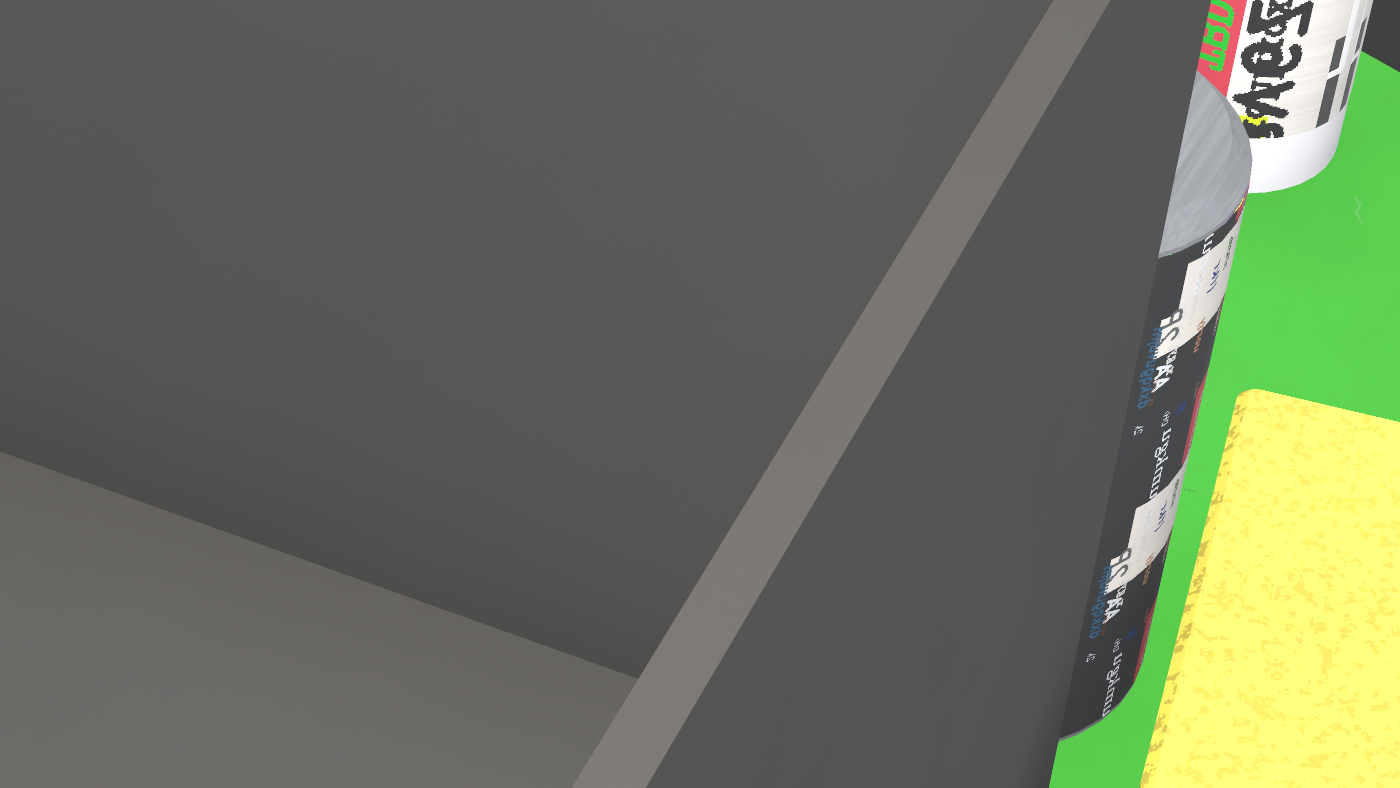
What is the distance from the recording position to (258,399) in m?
0.648

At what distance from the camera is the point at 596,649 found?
2.141 feet

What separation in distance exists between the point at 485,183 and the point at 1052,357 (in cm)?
13.6

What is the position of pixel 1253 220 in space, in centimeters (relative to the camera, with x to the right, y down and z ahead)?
(11.9, -3.7, 77.2)

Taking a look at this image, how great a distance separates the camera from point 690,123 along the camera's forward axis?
569 mm

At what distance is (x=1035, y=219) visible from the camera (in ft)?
1.457

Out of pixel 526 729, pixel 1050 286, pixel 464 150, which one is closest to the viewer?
pixel 1050 286

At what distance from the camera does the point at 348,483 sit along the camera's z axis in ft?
2.138

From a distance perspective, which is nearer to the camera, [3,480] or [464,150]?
[464,150]

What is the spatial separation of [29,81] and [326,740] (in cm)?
12.6

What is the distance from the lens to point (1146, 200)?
526 mm

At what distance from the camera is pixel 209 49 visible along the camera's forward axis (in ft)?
1.969

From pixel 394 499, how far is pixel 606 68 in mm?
115

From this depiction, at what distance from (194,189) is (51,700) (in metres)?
0.095

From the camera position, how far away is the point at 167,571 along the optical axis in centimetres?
66.4

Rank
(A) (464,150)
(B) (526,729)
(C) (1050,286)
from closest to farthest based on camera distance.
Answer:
(C) (1050,286)
(A) (464,150)
(B) (526,729)

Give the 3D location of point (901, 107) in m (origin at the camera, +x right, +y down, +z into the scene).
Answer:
(0.031, -0.044, 0.550)

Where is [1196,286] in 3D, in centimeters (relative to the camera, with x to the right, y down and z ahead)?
(8.1, -1.7, 58.4)

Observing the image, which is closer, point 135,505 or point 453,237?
point 453,237

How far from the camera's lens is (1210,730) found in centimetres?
60.2

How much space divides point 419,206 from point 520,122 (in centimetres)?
3.0

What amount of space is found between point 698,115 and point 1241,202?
0.091 meters

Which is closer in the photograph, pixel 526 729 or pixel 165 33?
pixel 165 33
